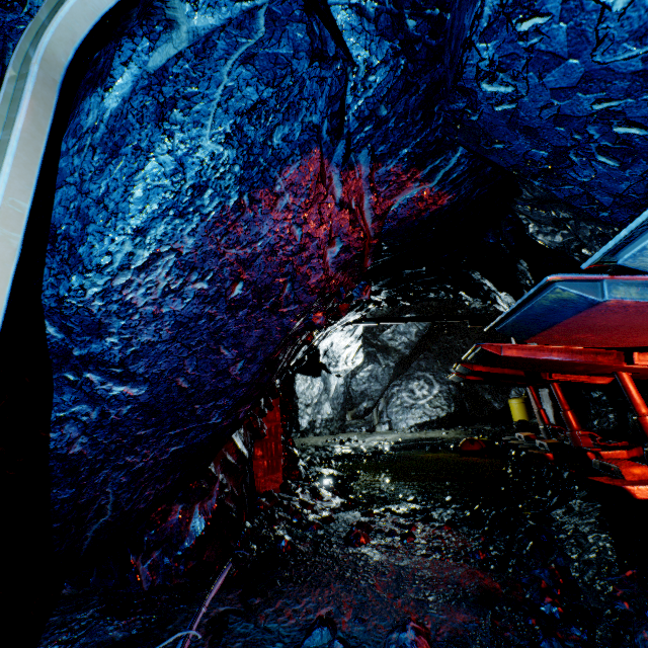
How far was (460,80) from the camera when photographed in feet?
4.16

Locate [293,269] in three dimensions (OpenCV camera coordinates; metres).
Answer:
(-0.22, -0.38, 2.29)

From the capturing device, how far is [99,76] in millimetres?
1603

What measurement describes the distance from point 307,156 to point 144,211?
3.05ft

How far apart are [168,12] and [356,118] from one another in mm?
1078

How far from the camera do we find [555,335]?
3.39 m

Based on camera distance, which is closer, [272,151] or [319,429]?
[272,151]

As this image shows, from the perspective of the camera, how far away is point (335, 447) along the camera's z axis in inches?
451

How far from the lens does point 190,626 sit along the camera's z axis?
244 centimetres

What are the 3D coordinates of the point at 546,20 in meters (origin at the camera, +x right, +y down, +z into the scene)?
(0.65, -0.89, 0.95)

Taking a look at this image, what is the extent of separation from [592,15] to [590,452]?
828 centimetres

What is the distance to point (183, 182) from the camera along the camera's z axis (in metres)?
1.58

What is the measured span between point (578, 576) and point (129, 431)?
3.84m

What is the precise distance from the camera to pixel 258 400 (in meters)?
3.04

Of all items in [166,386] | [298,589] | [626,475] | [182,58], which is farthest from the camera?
[626,475]

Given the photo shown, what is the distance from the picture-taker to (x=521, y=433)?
9.35m

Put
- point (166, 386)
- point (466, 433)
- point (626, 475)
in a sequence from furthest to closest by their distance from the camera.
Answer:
1. point (466, 433)
2. point (626, 475)
3. point (166, 386)

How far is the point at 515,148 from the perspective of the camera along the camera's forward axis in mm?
1437

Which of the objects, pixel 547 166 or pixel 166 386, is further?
pixel 166 386

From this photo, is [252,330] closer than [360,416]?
Yes

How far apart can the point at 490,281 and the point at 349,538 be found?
4.10m

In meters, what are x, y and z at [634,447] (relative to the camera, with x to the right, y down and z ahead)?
(6.55, 2.60, 6.84)

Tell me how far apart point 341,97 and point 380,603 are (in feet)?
11.9
